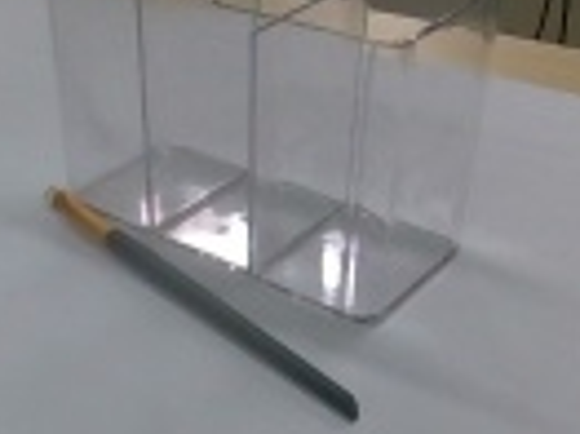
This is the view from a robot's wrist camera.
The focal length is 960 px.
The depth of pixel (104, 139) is 316 millimeters.
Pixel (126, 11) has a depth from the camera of 286 millimeters.
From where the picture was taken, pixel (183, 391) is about 258 millimeters away.
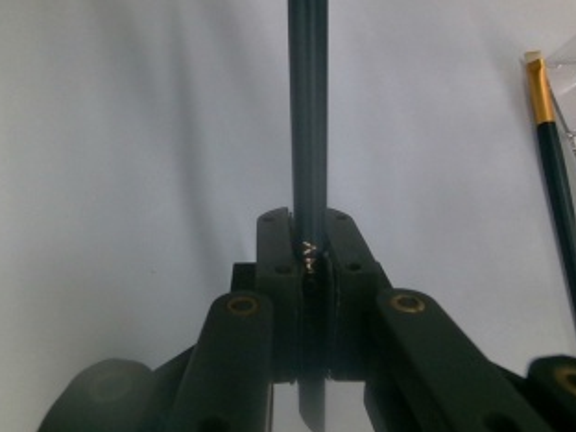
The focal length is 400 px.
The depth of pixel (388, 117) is 190 millimeters.
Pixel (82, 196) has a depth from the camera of 155 millimeters.
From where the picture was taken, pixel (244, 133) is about 175 millimeters away.
